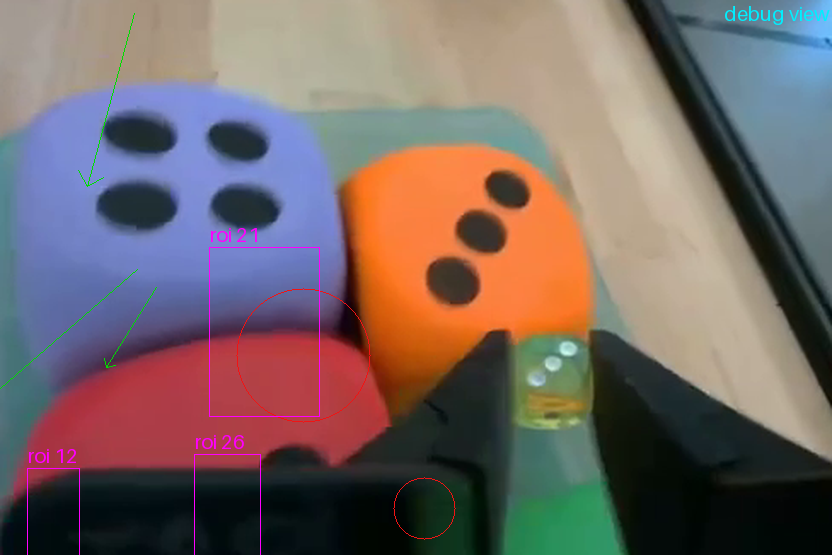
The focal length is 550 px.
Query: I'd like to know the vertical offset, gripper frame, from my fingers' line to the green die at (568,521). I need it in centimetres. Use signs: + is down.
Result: 10.3
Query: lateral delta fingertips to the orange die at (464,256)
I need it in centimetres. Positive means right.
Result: -2.0
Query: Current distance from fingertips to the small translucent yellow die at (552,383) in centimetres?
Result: 1.5
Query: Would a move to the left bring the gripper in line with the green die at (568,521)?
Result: No
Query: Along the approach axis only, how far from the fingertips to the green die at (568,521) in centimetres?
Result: 5.7
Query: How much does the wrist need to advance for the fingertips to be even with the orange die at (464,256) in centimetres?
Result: 6.4
